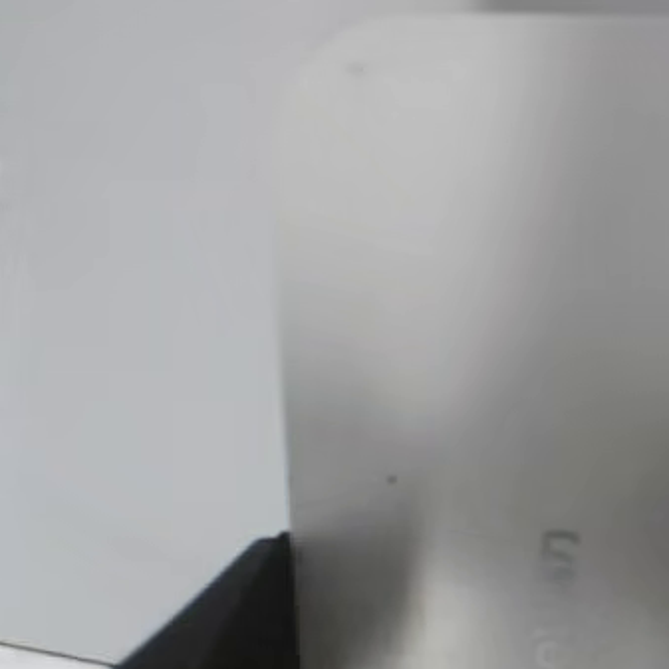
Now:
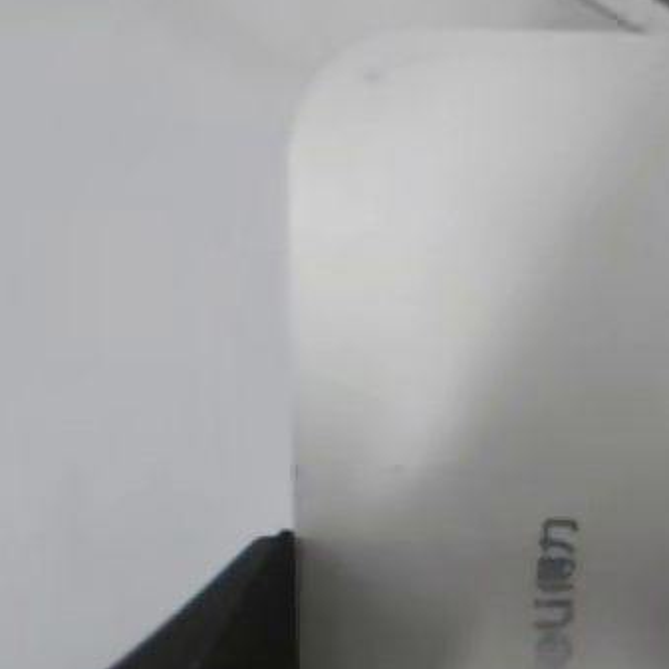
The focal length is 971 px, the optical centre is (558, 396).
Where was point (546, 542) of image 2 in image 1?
moved
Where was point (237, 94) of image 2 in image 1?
out of view
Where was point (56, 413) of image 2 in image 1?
out of view
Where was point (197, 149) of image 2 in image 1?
out of view
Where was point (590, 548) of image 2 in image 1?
moved
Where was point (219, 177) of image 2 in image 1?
out of view
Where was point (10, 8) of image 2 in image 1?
out of view
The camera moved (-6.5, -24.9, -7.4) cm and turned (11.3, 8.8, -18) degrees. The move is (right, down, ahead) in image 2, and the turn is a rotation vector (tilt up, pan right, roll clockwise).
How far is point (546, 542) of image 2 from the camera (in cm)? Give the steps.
In image 1: it moved, so can't triangulate
Estimated depth ≈ 11.1 cm
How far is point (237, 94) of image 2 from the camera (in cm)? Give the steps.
In image 1: out of view, so can't triangulate
Estimated depth ≈ 27.1 cm
